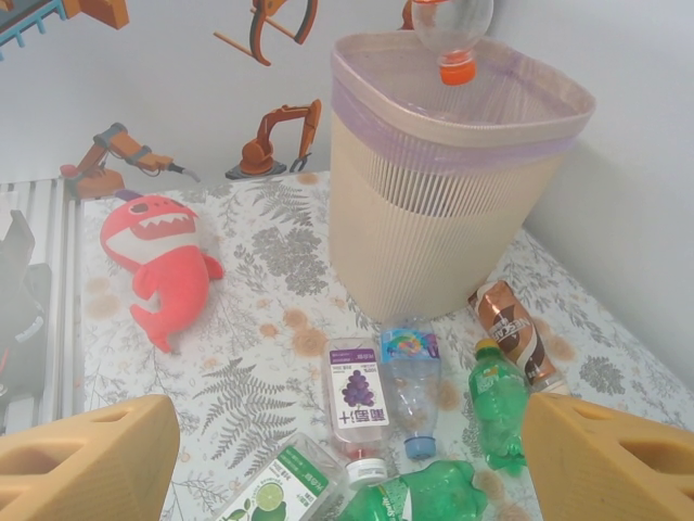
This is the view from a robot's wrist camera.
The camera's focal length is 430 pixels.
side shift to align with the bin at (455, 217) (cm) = 11.1 to the right
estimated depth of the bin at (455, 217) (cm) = 44.3
